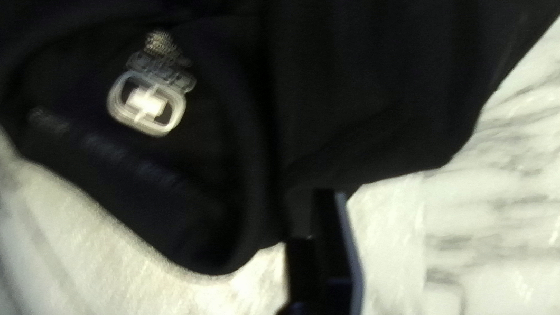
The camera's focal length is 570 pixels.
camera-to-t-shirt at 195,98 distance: 311 mm
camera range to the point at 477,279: 302 mm
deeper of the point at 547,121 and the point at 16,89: the point at 16,89
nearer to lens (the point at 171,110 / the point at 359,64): the point at 359,64
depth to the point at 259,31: 293 mm
